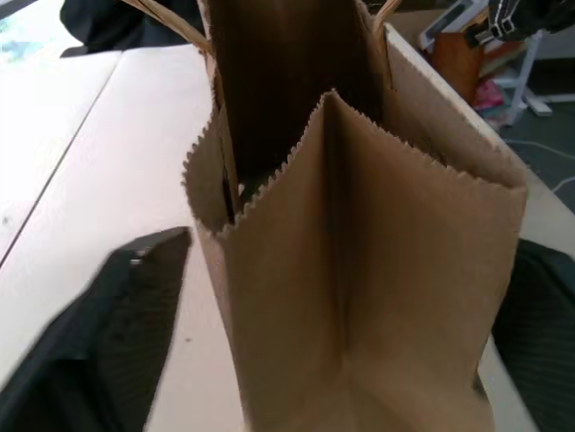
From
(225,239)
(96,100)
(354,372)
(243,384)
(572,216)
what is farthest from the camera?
(96,100)

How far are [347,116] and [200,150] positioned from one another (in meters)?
0.028

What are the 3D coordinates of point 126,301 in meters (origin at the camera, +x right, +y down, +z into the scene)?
(-0.027, 0.014, 0.064)

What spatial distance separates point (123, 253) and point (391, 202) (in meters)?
0.051

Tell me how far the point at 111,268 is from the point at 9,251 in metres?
0.270

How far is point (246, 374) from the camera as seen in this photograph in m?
0.079

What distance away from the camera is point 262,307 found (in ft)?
0.239

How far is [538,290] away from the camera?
0.218 ft

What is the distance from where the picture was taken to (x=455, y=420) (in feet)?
0.288

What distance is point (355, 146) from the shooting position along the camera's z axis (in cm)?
7.6

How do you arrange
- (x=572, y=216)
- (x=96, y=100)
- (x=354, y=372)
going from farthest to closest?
(x=96, y=100)
(x=572, y=216)
(x=354, y=372)

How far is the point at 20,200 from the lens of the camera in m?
0.324

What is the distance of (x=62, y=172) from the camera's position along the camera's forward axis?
1.149 feet

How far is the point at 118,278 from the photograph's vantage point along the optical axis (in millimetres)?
66

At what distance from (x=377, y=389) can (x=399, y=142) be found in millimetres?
76

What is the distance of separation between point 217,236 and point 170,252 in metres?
0.029

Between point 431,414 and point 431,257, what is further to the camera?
point 431,414

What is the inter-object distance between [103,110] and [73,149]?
0.078m

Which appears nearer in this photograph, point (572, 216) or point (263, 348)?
point (263, 348)

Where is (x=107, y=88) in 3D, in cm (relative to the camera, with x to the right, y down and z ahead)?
(-22.2, -15.7, 48.1)

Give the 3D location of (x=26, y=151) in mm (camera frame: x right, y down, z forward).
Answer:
(-257, -64, 382)

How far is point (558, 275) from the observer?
6.5cm

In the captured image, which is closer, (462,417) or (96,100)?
(462,417)
